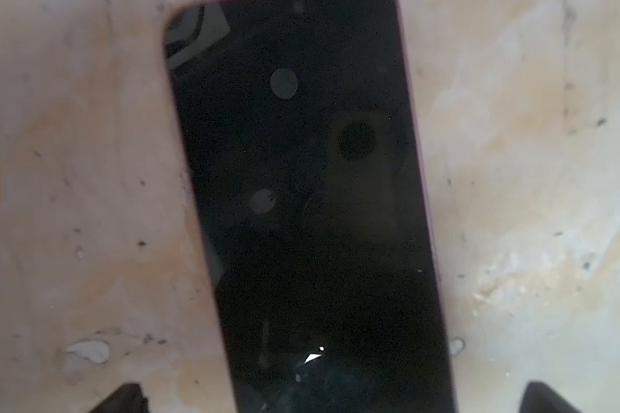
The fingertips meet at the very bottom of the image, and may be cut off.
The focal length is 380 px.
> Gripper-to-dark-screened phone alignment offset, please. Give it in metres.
Left: 0.006 metres; up: 0.020 metres.
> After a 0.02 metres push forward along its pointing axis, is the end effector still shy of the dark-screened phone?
Yes.
